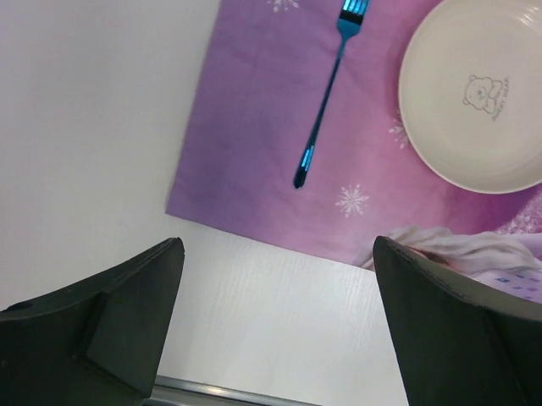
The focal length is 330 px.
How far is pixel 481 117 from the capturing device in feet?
1.097

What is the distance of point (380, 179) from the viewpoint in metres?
0.342

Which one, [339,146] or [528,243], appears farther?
[528,243]

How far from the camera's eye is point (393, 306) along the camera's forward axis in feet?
0.407

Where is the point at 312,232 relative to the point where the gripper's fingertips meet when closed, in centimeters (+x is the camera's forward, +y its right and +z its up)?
(19.7, 3.8, -1.1)

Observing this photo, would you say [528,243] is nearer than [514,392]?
No

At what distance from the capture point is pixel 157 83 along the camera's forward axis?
32.2cm

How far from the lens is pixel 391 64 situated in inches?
12.82

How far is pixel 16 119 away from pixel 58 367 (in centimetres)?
35.0

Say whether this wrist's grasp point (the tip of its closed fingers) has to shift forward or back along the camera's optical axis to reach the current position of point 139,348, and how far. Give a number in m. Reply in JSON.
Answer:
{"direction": "back", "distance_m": 0.046}

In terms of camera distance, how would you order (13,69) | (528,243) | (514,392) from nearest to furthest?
(514,392) < (13,69) < (528,243)

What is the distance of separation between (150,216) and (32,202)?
120 mm

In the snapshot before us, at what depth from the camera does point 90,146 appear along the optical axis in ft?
1.075

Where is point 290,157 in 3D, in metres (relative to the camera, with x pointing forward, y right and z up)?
(0.335, 0.016, 0.046)

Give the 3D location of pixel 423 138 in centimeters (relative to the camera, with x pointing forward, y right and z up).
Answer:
(33.3, 15.0, 6.6)

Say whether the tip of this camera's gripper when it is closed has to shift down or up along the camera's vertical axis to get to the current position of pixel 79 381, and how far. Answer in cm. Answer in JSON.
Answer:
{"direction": "down", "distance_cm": 2.1}

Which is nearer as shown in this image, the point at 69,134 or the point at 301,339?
the point at 69,134

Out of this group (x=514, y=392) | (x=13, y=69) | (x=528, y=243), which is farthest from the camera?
(x=528, y=243)

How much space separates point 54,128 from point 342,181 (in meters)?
0.293

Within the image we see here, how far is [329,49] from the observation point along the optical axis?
321mm

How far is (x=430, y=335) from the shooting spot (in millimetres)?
94

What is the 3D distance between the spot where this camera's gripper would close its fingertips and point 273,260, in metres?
0.206

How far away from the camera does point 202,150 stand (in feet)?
1.085

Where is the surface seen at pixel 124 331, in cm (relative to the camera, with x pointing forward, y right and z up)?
(9.5, -4.3, -3.7)

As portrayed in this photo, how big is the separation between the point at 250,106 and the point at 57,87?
0.620 feet

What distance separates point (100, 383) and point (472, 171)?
1.191 ft

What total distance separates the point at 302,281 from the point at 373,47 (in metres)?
0.248
